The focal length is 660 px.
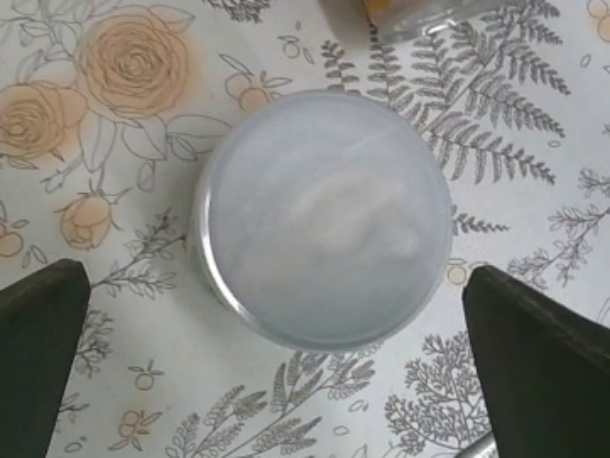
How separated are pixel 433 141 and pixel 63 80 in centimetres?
13.7

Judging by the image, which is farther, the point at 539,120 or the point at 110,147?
the point at 539,120

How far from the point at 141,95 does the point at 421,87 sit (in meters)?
0.106

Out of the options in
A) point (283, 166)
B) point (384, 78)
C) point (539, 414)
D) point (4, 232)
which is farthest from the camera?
point (384, 78)

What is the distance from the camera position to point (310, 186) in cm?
16.9

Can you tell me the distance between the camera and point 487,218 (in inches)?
10.08

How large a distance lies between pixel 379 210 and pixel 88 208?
10.5cm

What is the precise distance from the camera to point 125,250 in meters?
0.224

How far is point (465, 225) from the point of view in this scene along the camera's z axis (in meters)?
0.254

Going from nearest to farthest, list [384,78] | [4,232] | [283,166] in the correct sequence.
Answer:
[283,166] < [4,232] < [384,78]

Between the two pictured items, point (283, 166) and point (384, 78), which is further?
point (384, 78)

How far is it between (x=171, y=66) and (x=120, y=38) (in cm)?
2.0

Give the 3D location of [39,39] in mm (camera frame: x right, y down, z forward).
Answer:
(-92, -65, 220)

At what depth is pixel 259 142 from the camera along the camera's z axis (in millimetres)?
166

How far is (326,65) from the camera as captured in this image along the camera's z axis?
0.244 m

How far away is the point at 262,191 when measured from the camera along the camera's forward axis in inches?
6.53

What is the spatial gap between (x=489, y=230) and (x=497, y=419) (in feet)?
0.438

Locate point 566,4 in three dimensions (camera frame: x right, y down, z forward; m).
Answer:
(0.108, -0.093, 0.269)

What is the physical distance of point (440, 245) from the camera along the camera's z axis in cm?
17.5

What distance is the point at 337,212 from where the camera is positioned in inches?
6.68

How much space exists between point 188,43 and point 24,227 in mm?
86

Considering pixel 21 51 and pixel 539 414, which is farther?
pixel 21 51

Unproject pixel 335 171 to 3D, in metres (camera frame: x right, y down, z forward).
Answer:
(0.008, -0.015, 0.170)
